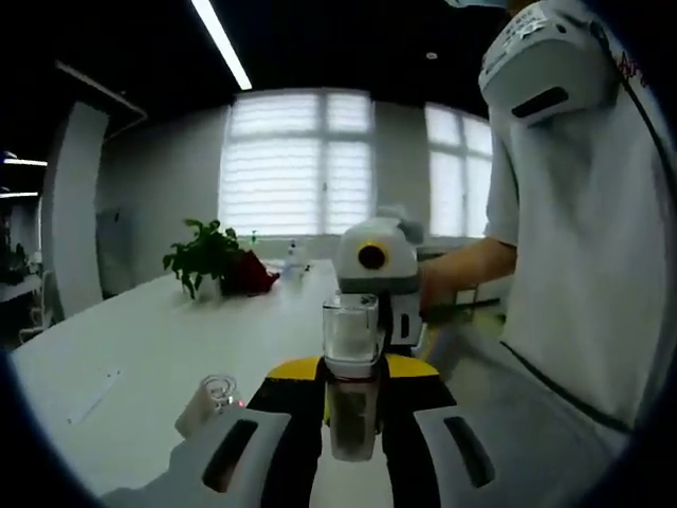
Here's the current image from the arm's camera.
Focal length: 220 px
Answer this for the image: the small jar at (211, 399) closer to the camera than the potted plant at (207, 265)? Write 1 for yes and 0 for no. 1
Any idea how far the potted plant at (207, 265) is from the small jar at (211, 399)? That's roughly 78 centimeters.
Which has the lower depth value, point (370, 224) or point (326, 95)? Point (370, 224) is nearer.
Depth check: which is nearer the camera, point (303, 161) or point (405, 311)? Point (405, 311) is nearer the lens.
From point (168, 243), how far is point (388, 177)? I'd say 278 centimeters.
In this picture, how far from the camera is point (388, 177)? Approximately 244 centimeters.
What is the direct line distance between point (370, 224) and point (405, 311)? Estimated: 9 centimeters.
